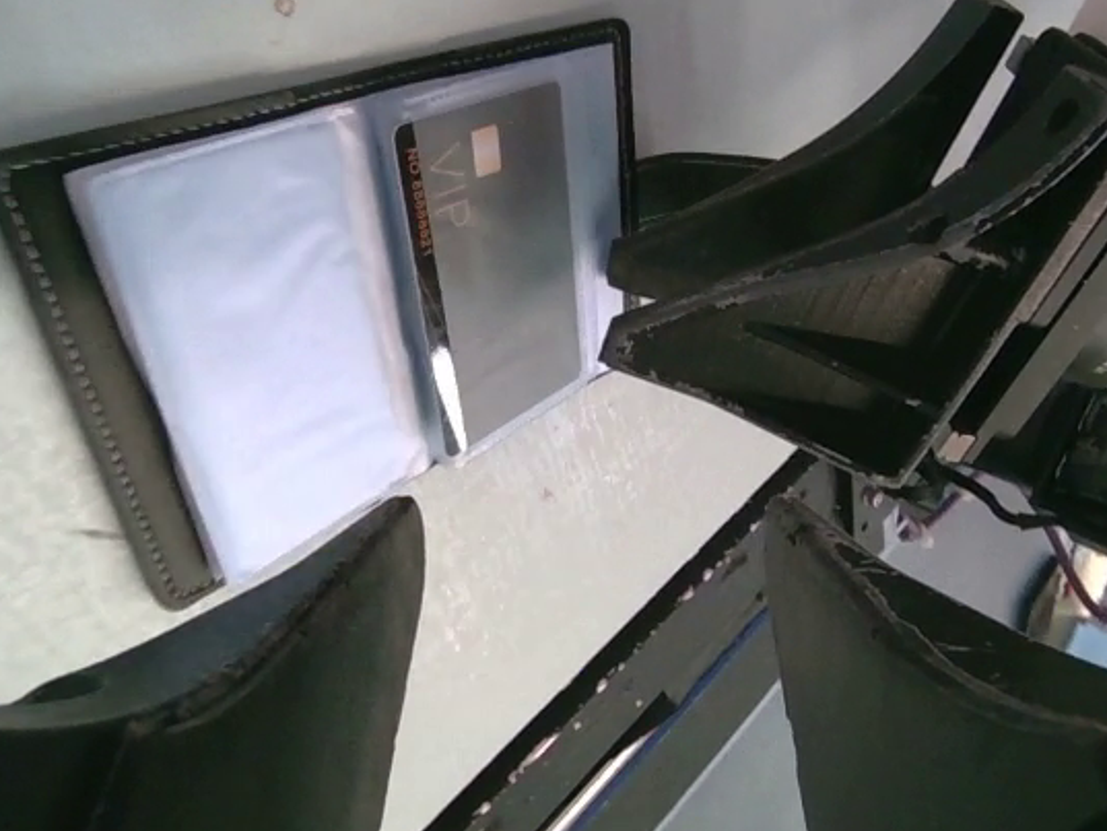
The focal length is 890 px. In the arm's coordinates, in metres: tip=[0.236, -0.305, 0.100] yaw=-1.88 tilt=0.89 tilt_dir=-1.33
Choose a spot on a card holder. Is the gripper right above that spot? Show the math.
Card holder: at (240, 333)
Going straight down, the gripper lands at: (318, 368)
Gap right in the image ≈ -0.016 m
Gap up in the image ≈ 0.013 m
Image right, in the arm's axes = (cos(yaw), sin(yaw)) = (cos(-1.88), sin(-1.88)) = (-0.304, -0.953)
Image up, in the arm's axes = (-sin(yaw), cos(yaw)) = (0.953, -0.304)
Move = gap right * image right + gap up * image up = -0.016 * (-0.304, -0.953) + 0.013 * (0.953, -0.304) = (0.017, 0.011) m
Target = tip + move = (0.236, -0.305) + (0.017, 0.011) = (0.253, -0.294) m
Distance to move = sqrt(0.017^2 + 0.011^2) = 0.02025 m
Lined up (within 0.02 m)? 0.02025 >= 0.02, so no
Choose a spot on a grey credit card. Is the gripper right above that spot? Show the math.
Grey credit card: at (477, 155)
Going straight down, the gripper lands at: (318, 368)
Gap right in the image ≈ 0.048 m
Gap up in the image ≈ 0.041 m
Image right, in the arm's axes = (cos(yaw), sin(yaw)) = (cos(-1.88), sin(-1.88)) = (-0.304, -0.953)
Image up, in the arm's axes = (-sin(yaw), cos(yaw)) = (0.953, -0.304)
Move = gap right * image right + gap up * image up = 0.048 * (-0.304, -0.953) + 0.041 * (0.953, -0.304) = (0.024, -0.058) m
Target = tip + move = (0.236, -0.305) + (0.024, -0.058) = (0.260, -0.363) m
Distance to move = sqrt(0.024^2 + (-0.058)^2) = 0.063 m
Lined up (within 0.02 m)? 0.063 >= 0.02, so no
